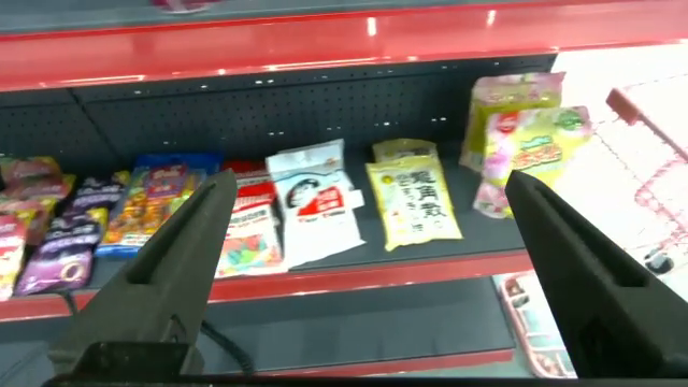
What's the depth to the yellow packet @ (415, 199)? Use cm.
65.1
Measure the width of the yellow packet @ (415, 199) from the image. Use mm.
134
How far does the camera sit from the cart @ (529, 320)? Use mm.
958
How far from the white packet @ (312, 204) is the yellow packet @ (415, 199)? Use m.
0.188
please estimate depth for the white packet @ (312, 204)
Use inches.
24.8
